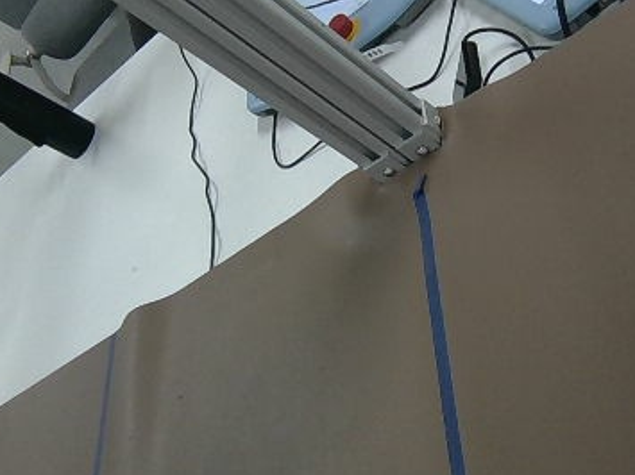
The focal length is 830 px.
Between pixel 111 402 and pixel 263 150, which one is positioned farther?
pixel 263 150

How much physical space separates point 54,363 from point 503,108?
2.679 ft

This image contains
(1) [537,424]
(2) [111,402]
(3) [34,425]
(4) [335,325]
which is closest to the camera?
(1) [537,424]

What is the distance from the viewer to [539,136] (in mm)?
535

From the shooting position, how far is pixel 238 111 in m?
1.09

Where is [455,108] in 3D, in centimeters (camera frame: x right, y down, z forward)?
(10.1, -9.5, 59.9)

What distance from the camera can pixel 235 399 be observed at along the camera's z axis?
66.3 cm

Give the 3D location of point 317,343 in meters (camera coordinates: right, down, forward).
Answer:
(0.000, 0.079, 0.617)

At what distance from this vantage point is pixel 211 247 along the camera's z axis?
1.00 metres

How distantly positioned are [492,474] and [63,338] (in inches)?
33.57

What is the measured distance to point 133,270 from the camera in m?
1.12

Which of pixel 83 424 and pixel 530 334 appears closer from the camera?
pixel 530 334

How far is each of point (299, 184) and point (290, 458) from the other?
39.4 cm

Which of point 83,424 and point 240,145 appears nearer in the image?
point 83,424

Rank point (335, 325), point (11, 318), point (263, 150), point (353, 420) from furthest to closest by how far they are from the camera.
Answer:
point (11, 318) → point (263, 150) → point (335, 325) → point (353, 420)

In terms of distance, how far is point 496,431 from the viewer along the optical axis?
46.9cm

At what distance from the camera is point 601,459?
414mm

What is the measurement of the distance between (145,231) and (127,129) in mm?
261

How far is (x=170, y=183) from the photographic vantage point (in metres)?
1.15

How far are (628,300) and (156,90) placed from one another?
3.302ft

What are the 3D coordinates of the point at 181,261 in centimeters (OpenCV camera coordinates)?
(-16.5, 2.9, 103.5)

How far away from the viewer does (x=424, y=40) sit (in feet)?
2.80

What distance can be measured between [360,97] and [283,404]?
0.764 ft
